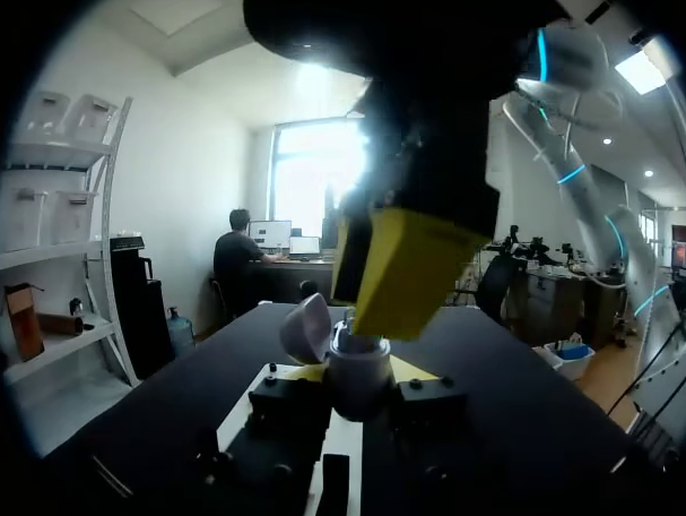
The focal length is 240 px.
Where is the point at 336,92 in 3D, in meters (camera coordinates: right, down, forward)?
(-0.110, -1.927, 2.282)

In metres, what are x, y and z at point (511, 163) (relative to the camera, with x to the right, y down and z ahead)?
(2.166, -1.271, 2.356)

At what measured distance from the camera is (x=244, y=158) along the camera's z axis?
285.9 cm

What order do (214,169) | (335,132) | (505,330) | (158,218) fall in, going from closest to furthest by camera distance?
(505,330), (158,218), (214,169), (335,132)

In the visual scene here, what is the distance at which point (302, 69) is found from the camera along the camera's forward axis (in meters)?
1.858

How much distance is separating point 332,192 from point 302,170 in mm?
544

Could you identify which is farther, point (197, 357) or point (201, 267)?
point (201, 267)

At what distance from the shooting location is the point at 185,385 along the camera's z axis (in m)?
0.260

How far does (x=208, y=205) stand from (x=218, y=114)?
1121 mm

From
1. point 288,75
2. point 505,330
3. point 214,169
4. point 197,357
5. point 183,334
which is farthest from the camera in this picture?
point 214,169

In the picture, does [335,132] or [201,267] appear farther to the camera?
[335,132]

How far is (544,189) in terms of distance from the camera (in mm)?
2245

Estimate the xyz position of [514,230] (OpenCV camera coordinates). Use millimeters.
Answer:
(1510, -264, 1698)

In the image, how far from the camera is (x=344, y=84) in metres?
2.136

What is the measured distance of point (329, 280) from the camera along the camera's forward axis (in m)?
2.262

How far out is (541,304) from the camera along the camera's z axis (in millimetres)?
1254

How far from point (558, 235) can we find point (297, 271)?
3360mm

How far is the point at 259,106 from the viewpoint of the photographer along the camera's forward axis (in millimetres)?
2436

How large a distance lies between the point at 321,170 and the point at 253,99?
1.321m

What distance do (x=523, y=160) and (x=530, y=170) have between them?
165mm

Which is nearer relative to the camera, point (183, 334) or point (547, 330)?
point (547, 330)

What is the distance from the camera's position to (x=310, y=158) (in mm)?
2976

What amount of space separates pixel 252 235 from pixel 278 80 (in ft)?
6.018
